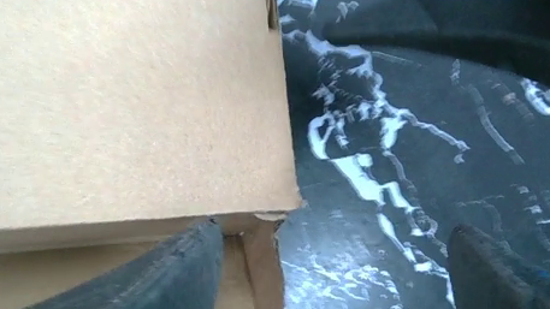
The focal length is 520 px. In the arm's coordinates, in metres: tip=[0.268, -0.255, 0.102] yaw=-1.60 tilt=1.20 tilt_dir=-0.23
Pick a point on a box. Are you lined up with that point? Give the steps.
Box: pixel (64, 119)
Where the gripper would land if it went straight down: (311, 238)
Offset right in the picture ≈ -0.073 m
Offset up in the picture ≈ 0.027 m
Picture right, in the arm's axes = (cos(yaw), sin(yaw)) = (cos(-1.60), sin(-1.60)) = (-0.029, -1.000)
Picture up, in the arm's axes = (-sin(yaw), cos(yaw)) = (1.000, -0.029)
Move = offset right × picture right + offset up × picture up = -0.073 × (-0.029, -1.000) + 0.027 × (1.000, -0.029) = (0.029, 0.072) m
New position = tip + move = (0.268, -0.255) + (0.029, 0.072) = (0.297, -0.183) m
Distance to move = √(0.029² + 0.072²) = 0.078 m
Lined up (within 0.02 m)? 0.078 ≥ 0.02, so no
